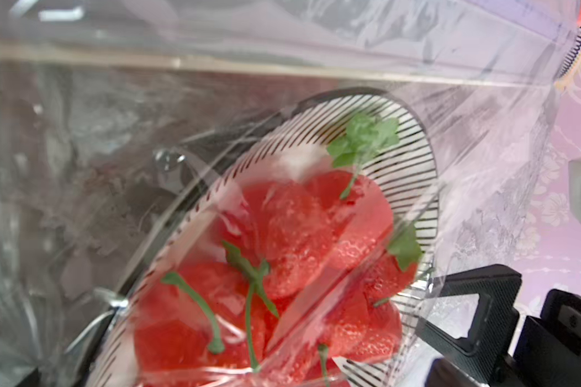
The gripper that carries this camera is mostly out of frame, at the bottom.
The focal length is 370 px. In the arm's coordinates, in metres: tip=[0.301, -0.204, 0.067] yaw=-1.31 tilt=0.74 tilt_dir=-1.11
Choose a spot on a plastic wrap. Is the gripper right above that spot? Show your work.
Plastic wrap: at (30, 37)
Going straight down, the gripper lands at: (198, 332)
Gap right in the image ≈ -0.024 m
Gap up in the image ≈ 0.078 m
Image right, in the arm's axes = (cos(yaw), sin(yaw)) = (cos(-1.31), sin(-1.31)) = (0.258, -0.966)
Image up, in the arm's axes = (-sin(yaw), cos(yaw)) = (0.966, 0.258)
Move = gap right × image right + gap up × image up = -0.024 × (0.258, -0.966) + 0.078 × (0.966, 0.258) = (0.069, 0.043) m
Goal = tip + move = (0.301, -0.204) + (0.069, 0.043) = (0.370, -0.161) m
Distance to move = √(0.069² + 0.043²) = 0.081 m
Lined up (within 0.02 m)? 0.081 ≥ 0.02, so no
